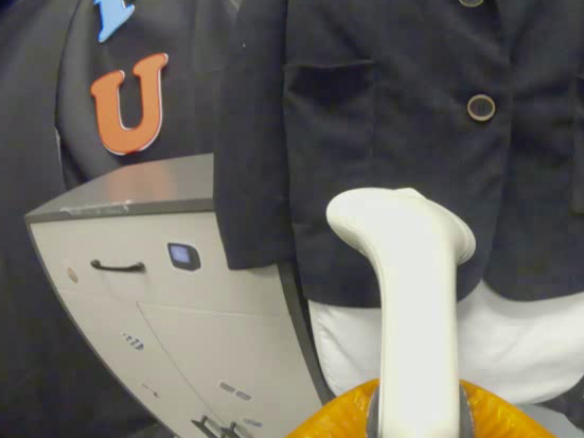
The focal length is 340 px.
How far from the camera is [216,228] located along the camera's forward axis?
1.170 ft

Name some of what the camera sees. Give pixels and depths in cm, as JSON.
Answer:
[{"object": "garment steamer", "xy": [411, 328], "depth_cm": 10.7}, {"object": "grey cabinet", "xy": [161, 284], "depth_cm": 42.1}, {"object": "dark jacket", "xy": [439, 94], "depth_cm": 24.3}, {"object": "white shirt", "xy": [521, 348], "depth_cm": 27.0}]

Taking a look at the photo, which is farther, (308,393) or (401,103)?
(308,393)

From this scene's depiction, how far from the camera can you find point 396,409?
87mm

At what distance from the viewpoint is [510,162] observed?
0.240 meters

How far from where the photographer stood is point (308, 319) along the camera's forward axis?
1.261 feet

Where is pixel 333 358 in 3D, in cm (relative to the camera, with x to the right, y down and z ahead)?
(3.4, 16.3, 32.5)

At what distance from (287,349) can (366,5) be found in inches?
17.53

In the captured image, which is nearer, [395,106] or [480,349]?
[395,106]

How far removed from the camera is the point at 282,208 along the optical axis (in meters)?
0.314

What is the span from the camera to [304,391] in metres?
0.458

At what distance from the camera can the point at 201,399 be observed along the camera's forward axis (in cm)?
55.2

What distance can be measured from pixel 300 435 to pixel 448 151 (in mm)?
251

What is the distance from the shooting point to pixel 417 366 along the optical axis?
9.6 cm

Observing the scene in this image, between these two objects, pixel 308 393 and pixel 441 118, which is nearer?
pixel 441 118

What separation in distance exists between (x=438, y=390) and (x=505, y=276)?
0.748ft

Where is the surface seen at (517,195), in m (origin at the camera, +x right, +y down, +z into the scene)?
(0.188, -0.027, 0.244)

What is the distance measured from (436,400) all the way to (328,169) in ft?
0.740
